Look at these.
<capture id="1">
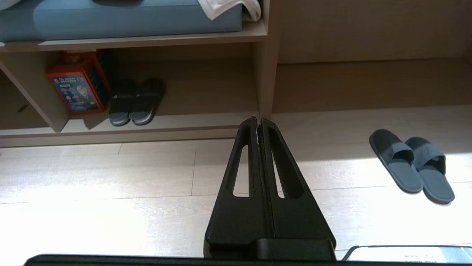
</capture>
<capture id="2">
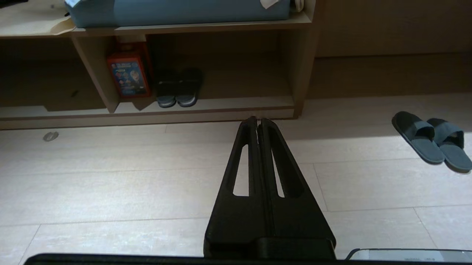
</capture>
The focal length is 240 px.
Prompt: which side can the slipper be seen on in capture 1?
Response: Right

